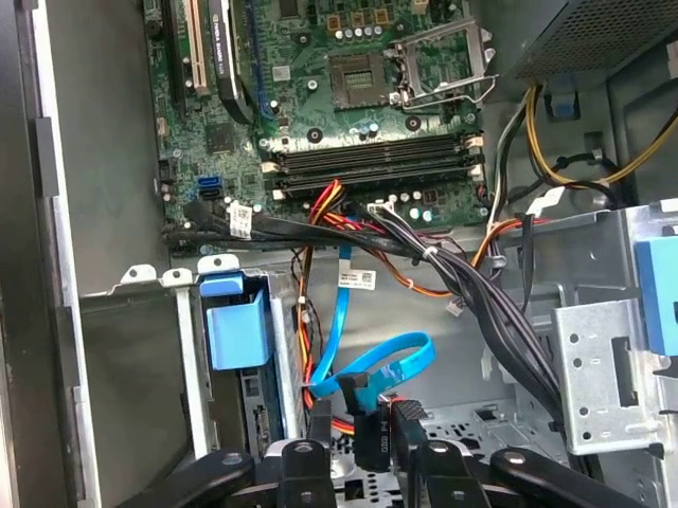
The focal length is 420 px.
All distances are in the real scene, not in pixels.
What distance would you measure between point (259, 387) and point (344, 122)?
0.215 meters

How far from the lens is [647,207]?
17.0 centimetres

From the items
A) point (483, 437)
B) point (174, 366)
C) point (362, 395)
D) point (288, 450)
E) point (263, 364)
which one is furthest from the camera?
point (174, 366)

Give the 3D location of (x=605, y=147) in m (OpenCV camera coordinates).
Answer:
(0.211, -0.087, 0.326)

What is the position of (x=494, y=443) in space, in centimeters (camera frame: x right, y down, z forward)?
(10.5, 12.3, 27.7)

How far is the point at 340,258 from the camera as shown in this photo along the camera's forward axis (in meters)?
0.274

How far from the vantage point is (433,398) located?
33.1 centimetres

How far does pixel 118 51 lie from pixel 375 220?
20.3cm

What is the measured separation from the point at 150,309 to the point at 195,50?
192 millimetres

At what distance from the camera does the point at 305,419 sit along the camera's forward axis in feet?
0.761

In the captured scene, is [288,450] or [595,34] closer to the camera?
[288,450]

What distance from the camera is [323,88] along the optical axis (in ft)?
1.051

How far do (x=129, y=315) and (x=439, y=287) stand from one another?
21.8 centimetres

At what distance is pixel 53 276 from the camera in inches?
6.45

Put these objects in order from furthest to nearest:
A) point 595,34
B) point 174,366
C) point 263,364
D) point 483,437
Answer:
point 174,366, point 483,437, point 595,34, point 263,364

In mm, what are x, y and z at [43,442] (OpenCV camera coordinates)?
(-111, 70, 158)

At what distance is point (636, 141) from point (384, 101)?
18.9 centimetres

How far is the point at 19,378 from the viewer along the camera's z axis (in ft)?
0.520

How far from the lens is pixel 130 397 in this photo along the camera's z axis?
24.1 cm

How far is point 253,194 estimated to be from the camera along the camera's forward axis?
12.50 inches

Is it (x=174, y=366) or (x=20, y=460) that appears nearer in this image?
(x=20, y=460)

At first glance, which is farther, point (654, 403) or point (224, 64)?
point (224, 64)

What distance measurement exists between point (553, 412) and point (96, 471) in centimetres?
20.3
